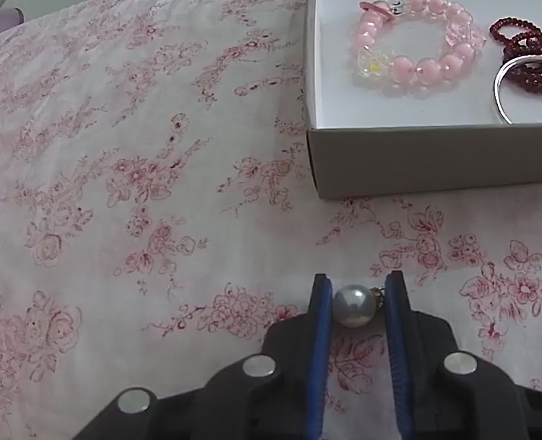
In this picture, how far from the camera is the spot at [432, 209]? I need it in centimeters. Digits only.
14.2
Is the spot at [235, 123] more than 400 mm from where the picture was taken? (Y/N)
N
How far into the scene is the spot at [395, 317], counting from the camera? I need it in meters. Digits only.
0.093
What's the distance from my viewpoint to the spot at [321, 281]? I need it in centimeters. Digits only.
11.9
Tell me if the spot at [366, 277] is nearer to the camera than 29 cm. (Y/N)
Y
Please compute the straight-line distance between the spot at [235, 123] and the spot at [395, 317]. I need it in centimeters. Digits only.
12.7
